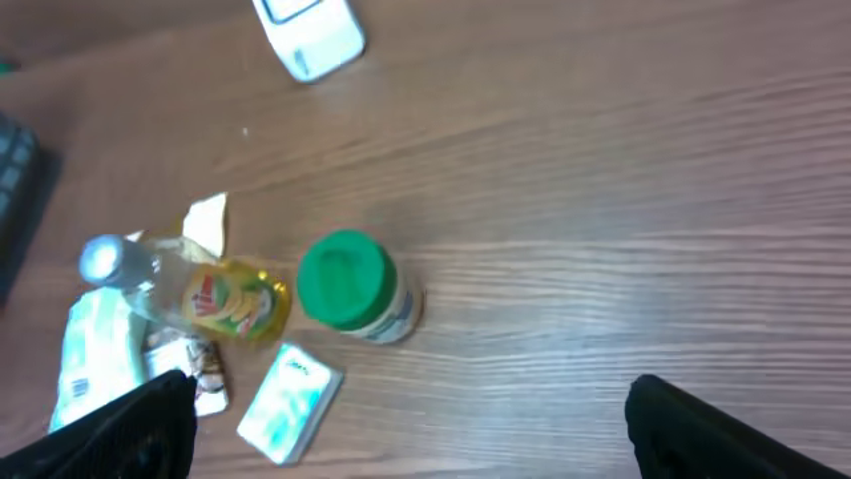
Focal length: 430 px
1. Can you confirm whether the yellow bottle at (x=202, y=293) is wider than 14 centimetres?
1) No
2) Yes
1
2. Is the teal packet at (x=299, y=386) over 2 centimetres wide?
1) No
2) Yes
2
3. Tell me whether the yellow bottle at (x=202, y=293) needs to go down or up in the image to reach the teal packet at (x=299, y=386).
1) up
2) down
2
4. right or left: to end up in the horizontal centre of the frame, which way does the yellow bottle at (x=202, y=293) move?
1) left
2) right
2
